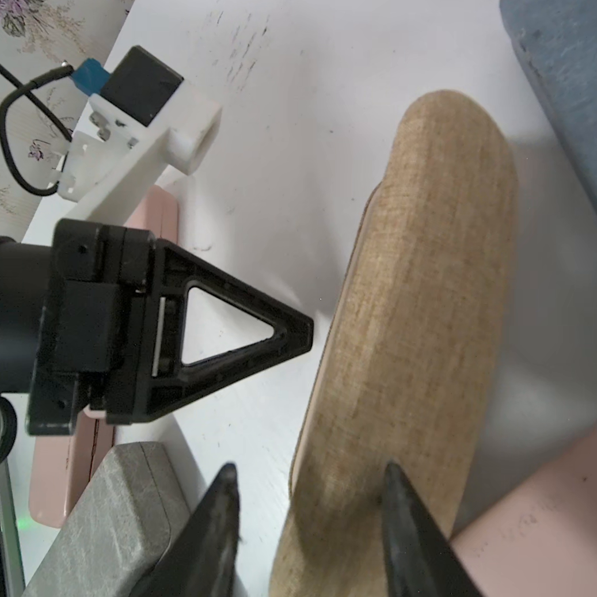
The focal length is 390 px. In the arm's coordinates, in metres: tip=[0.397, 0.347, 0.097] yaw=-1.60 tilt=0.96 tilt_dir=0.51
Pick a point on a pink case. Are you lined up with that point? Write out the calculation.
Pink case: at (65, 456)
Where the gripper would land if lowered vertically: (300, 484)
Offset right in the picture ≈ -0.261 m
Offset up in the picture ≈ -0.021 m (measured in the arm's xy plane; from this camera angle, the point appears above the landing spot)
Picture right, in the arm's axes = (cos(yaw), sin(yaw)) = (cos(-1.60), sin(-1.60)) = (-0.029, -1.000)
Picture up, in the arm's axes = (-sin(yaw), cos(yaw)) = (1.000, -0.029)
Move = offset right × picture right + offset up × picture up = -0.261 × (-0.029, -1.000) + (-0.021) × (1.000, -0.029) = (-0.013, 0.262) m
New position = tip + move = (0.397, 0.347) + (-0.013, 0.262) = (0.384, 0.609) m
Distance to move = √((-0.013)² + 0.262²) = 0.262 m
Lined up (within 0.02 m)? 0.262 ≥ 0.02, so no
